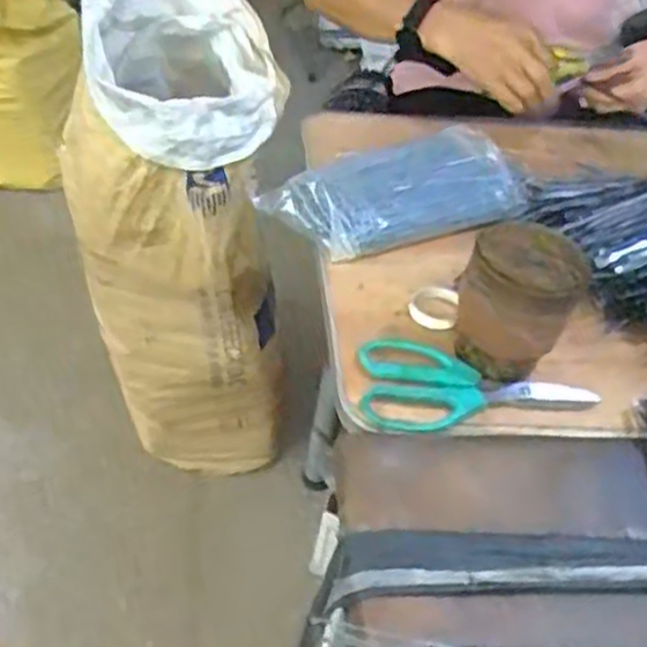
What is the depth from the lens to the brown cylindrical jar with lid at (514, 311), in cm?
63.8
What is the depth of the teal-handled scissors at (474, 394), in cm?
64.4
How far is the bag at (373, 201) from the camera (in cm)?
79.2
